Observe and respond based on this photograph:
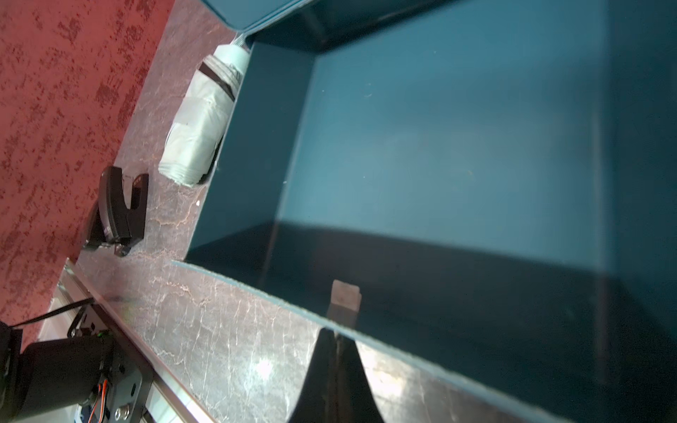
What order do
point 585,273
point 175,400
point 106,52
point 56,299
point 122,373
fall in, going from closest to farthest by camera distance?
1. point 585,273
2. point 175,400
3. point 122,373
4. point 56,299
5. point 106,52

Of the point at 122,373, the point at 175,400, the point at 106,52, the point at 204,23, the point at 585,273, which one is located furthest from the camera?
the point at 106,52

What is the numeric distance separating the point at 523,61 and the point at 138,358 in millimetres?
389

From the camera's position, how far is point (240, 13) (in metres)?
0.133

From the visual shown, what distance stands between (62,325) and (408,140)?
58.9 cm

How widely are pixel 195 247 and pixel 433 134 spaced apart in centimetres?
15.0

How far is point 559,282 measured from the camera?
9.3 centimetres

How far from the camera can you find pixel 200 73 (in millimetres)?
266

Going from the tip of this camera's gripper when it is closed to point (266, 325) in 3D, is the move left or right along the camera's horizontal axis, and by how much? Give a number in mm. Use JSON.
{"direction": "left", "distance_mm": 52}

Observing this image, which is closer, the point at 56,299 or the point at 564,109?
the point at 564,109

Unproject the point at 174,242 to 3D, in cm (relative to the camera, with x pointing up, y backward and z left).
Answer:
(-3.8, -27.6, 18.5)

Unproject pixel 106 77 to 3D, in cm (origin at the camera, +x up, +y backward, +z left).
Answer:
(24.5, -47.9, 46.1)

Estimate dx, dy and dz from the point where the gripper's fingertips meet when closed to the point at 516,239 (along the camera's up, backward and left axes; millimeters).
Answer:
(38, -7, -78)

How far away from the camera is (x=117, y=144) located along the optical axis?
50.7 cm

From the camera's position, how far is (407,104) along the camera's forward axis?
142mm

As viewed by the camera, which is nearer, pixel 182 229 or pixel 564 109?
pixel 564 109

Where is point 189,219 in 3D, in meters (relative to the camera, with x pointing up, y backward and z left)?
(-0.013, -0.273, 0.167)

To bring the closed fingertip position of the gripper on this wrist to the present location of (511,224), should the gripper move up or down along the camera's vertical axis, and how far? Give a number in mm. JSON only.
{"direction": "up", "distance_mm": 44}

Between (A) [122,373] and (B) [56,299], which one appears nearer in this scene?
(A) [122,373]

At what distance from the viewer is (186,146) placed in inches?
9.73

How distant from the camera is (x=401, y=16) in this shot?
152 mm

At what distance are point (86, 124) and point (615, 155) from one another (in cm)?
71.1

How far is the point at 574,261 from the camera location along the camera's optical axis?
9.2cm

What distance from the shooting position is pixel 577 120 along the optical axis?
10.0 centimetres

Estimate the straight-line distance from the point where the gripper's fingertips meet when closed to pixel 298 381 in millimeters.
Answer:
86

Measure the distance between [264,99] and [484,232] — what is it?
0.151 m

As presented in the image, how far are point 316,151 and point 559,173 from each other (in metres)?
0.132
